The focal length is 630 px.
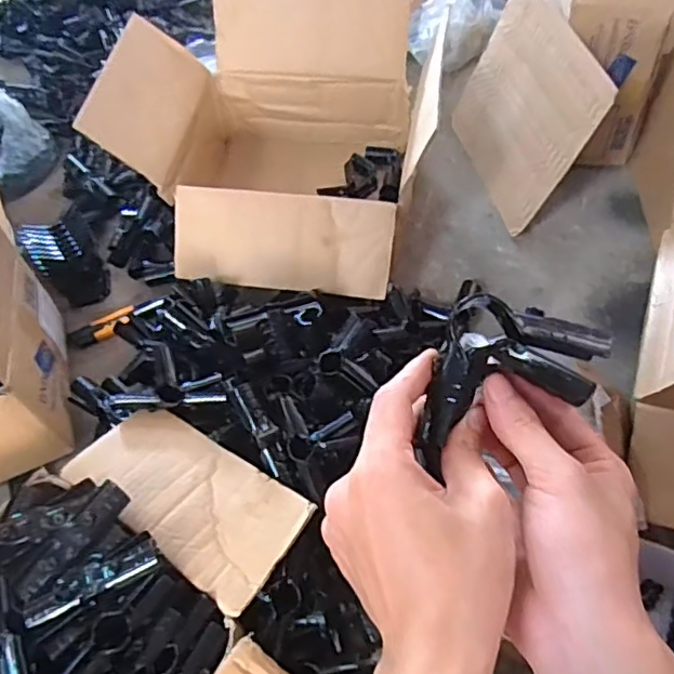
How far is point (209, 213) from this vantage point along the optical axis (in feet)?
2.894

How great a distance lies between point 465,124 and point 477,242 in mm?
254

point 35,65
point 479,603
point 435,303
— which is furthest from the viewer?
point 35,65

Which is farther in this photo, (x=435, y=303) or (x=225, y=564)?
(x=435, y=303)

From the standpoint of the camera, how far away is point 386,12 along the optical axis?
39.21 inches

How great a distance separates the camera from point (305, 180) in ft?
3.931

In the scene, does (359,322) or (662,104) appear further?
(662,104)

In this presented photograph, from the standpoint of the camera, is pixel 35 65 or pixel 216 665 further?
pixel 35 65

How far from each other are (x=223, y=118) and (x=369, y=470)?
3.087ft

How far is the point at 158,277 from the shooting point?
101.6 centimetres

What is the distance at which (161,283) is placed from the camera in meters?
1.019

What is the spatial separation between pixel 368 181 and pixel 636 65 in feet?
1.407

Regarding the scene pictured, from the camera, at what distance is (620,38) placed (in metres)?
0.898

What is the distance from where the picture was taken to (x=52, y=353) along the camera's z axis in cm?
84.9

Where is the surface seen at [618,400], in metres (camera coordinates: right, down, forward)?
(0.316, 0.072, 0.700)

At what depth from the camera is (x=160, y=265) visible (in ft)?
3.342

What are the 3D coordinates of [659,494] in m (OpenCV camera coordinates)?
(0.359, 0.176, 0.687)

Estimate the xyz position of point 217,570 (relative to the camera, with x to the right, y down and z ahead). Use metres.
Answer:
(-0.120, 0.236, 0.628)

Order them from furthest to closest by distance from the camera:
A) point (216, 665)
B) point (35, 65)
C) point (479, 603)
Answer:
point (35, 65) > point (216, 665) > point (479, 603)

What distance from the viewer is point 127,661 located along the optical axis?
571 millimetres

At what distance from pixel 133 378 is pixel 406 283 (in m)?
0.428

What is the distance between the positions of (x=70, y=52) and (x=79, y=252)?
21.21 inches

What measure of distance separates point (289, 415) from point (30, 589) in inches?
12.18
